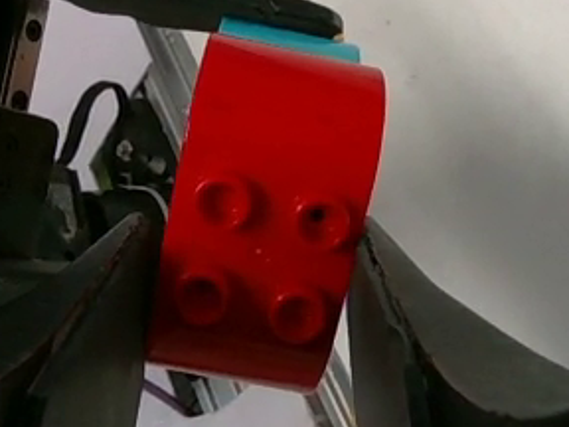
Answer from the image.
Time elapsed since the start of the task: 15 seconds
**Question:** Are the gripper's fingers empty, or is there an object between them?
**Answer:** There is an object between the gripper's fingers.

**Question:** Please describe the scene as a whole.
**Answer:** A red toy brick with a curved shape sits between two dark gripper fingers, with a blue piece visible at its far end. Behind it are a pale, plain surface, metal rails and dark mechanical parts with cables.

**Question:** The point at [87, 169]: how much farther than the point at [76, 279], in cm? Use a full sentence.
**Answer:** Along the optical axis, the point at [87, 169] is offset behind the point at [76, 279] by 52 cm.

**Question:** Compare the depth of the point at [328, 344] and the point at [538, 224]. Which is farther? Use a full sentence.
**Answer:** Measured from the camera, the farther of the point at [328, 344] and the point at [538, 224] is the point at [538, 224].

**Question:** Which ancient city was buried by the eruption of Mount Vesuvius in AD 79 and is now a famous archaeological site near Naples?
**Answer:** The city was Pompeii.

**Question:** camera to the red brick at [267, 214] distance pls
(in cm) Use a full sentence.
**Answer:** The distance between the lens and the red brick at [267, 214] is 13 cm.

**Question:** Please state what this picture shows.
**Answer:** The picture shows a glossy red toy brick with round studs between the dark fingers of a gripper.

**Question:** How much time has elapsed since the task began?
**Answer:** Fifteen seconds have elapsed since the task began.

